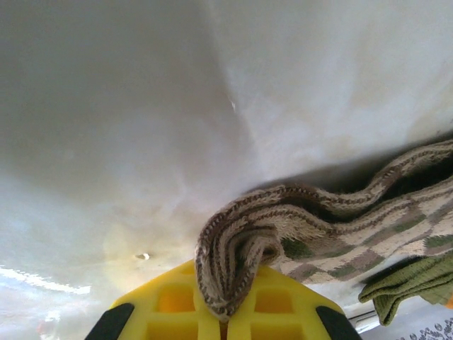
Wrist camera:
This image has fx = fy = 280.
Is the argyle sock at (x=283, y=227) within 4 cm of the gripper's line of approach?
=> Yep
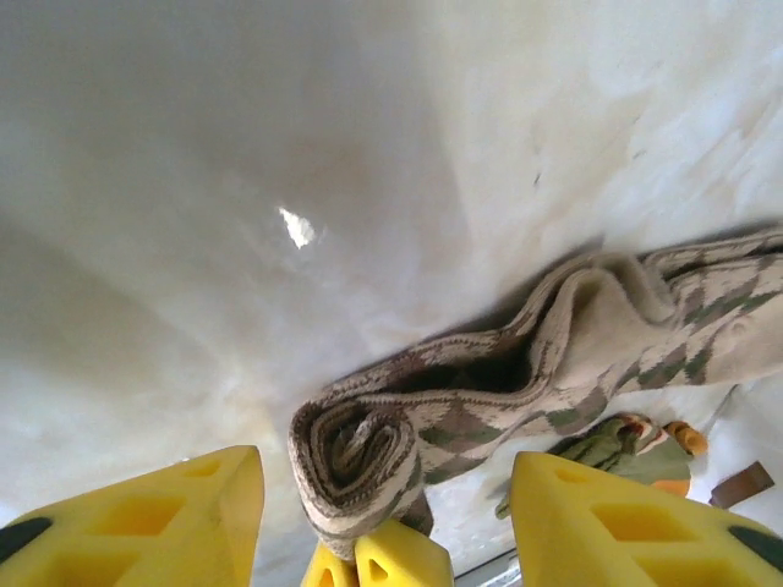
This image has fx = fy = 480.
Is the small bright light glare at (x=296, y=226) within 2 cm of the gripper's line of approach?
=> Nope
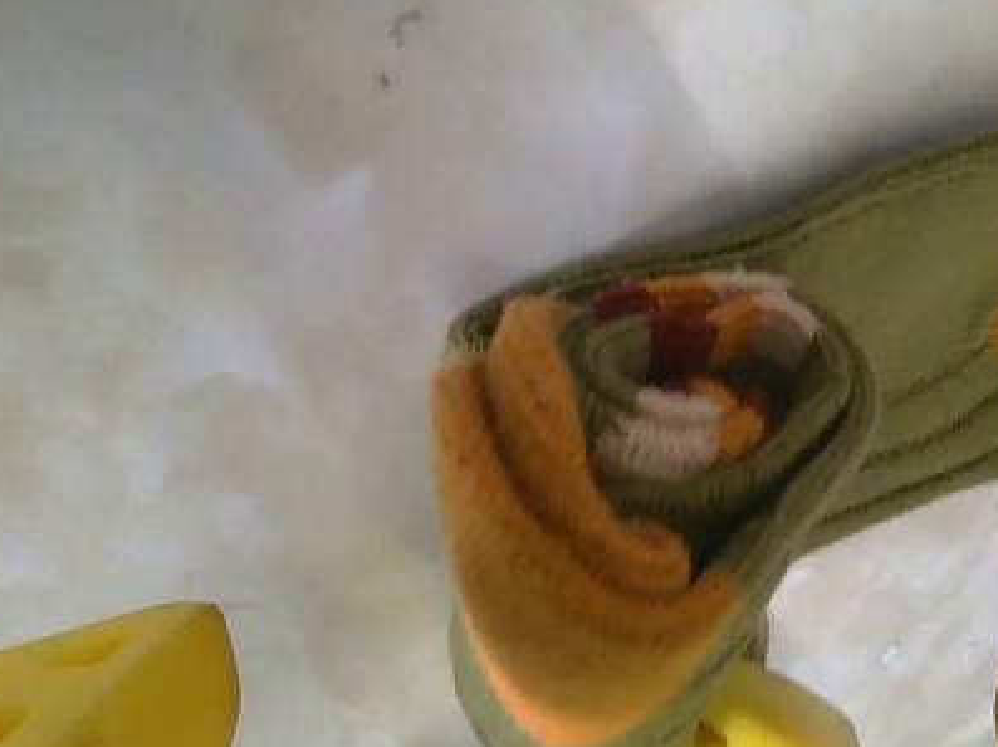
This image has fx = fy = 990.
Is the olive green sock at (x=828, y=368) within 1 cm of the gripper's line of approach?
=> Nope
